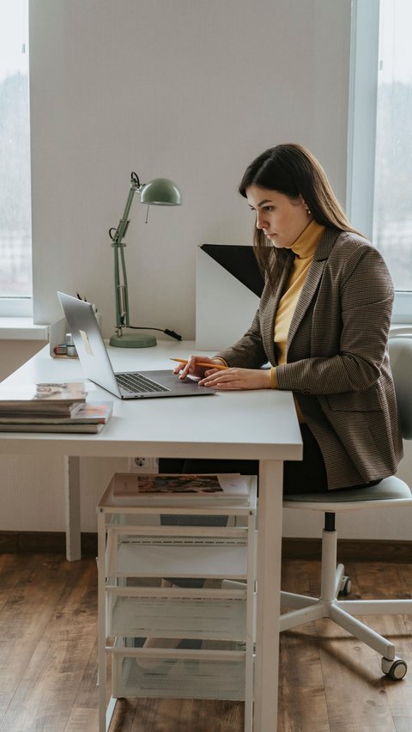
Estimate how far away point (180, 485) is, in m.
1.808
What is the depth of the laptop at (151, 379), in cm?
201.6
